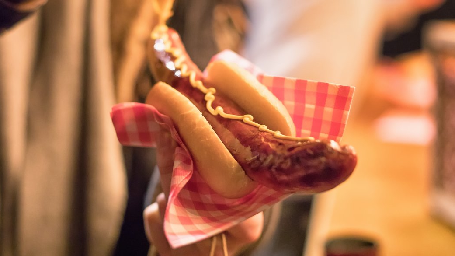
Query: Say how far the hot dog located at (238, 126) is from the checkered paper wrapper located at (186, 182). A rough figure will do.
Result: 0.06 m.
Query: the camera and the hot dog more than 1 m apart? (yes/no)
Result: No.
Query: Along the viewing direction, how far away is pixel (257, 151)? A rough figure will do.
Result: 0.48 m.
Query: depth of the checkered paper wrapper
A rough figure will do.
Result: 0.52 m.
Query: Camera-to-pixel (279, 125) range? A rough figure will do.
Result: 0.50 m.
